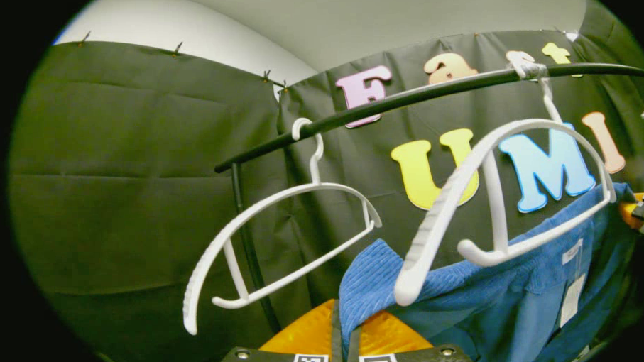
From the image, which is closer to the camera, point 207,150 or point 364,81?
point 207,150

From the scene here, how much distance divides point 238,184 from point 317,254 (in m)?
0.679

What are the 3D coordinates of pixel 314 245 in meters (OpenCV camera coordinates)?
(-0.037, 0.316, 0.949)

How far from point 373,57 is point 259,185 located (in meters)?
0.920

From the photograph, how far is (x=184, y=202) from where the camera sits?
695 millimetres

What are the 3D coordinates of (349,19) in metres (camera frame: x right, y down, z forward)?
(0.240, -1.894, 1.767)

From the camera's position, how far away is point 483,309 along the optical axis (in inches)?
4.65

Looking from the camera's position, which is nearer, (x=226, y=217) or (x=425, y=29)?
(x=226, y=217)

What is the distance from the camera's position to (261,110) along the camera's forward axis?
112.4 centimetres

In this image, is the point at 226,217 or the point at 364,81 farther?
the point at 364,81

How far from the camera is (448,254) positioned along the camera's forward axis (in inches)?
24.81

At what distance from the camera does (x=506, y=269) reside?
11.6 cm

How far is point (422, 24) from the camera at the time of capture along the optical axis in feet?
5.683

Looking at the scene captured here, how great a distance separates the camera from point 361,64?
1027mm

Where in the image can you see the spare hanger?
[279,235]

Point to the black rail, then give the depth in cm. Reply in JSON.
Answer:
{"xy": [424, 95], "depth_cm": 21.1}

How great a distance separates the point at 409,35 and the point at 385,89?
6.216 feet

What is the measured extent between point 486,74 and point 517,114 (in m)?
0.731

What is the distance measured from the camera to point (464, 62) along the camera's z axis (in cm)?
74.1

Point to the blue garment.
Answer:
(525,277)

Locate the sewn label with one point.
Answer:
(570, 253)
